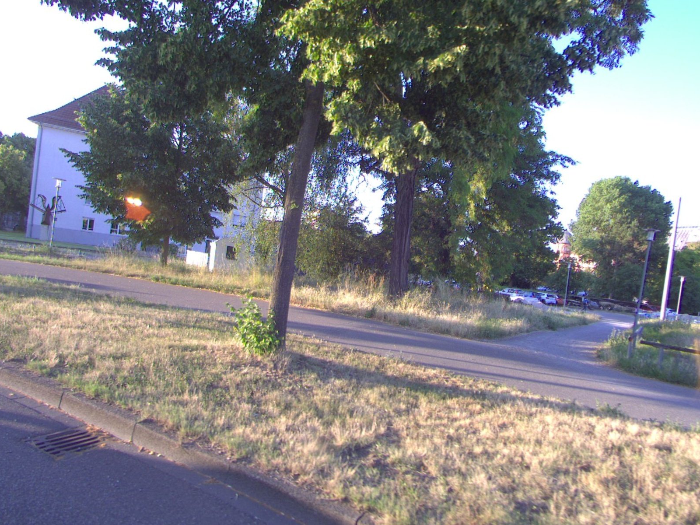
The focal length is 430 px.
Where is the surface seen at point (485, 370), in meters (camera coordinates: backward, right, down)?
(-7.63, 2.41, 1.85)

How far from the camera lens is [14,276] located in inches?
475

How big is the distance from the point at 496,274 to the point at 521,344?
1256cm

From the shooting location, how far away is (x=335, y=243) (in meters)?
25.5

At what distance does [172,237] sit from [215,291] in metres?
4.08

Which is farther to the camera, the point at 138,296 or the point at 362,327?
the point at 138,296

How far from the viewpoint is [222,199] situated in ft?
55.8

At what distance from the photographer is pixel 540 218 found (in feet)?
68.1

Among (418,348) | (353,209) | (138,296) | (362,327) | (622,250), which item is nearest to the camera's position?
(418,348)

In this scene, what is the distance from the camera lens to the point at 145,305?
31.9 ft

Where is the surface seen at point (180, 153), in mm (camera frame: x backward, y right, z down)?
(-17829, -6934, -4275)

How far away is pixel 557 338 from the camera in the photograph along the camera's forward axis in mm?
14222

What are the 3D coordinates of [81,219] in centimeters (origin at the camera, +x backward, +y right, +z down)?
(-4664, -2876, -443)

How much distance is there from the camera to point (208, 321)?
8602 mm

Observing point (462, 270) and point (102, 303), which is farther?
point (462, 270)

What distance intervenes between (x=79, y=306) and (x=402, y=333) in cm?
690

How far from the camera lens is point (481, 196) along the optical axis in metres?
12.9

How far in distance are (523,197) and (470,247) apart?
316 cm

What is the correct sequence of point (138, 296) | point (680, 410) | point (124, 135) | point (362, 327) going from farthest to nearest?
point (124, 135)
point (138, 296)
point (362, 327)
point (680, 410)

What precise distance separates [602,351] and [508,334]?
236cm

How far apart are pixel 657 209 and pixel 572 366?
278ft

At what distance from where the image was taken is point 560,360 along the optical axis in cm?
973
